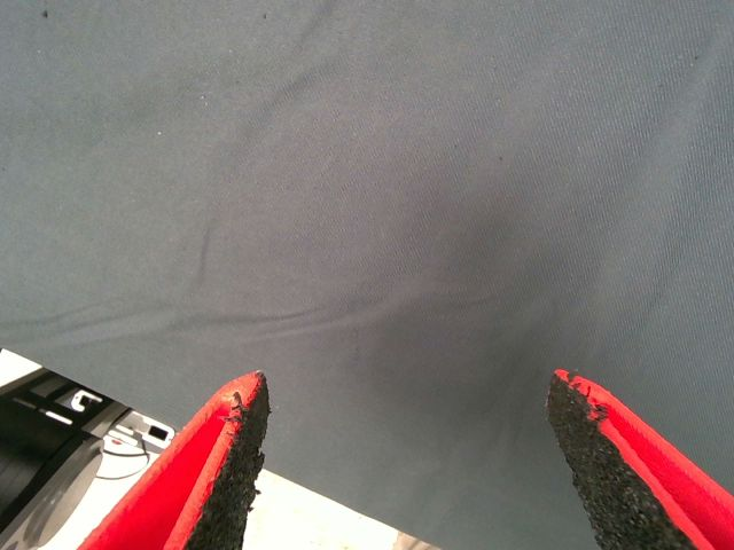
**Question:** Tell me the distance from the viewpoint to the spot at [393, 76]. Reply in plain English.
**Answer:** From the look of it, the spot at [393, 76] is 16.7 cm from the camera.

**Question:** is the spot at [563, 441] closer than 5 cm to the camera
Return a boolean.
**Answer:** False

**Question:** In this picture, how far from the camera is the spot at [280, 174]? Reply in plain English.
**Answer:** The range from the camera to the spot at [280, 174] is 18.2 cm.

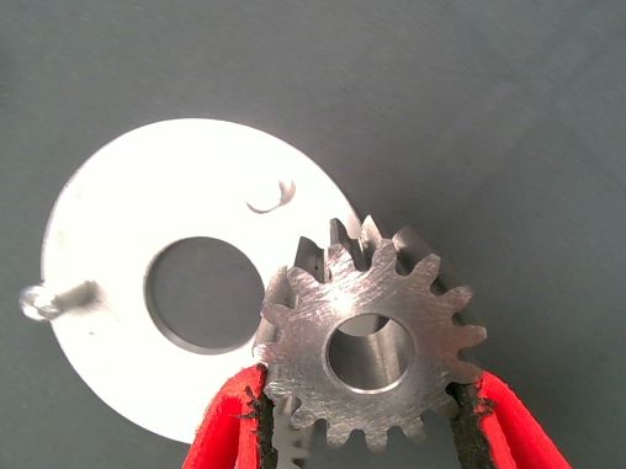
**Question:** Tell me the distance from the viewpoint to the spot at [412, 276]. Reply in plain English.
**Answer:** From the look of it, the spot at [412, 276] is 7.9 cm from the camera.

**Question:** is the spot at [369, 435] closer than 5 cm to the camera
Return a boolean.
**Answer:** False

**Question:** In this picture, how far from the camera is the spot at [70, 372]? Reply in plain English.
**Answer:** The range from the camera to the spot at [70, 372] is 20.9 cm.

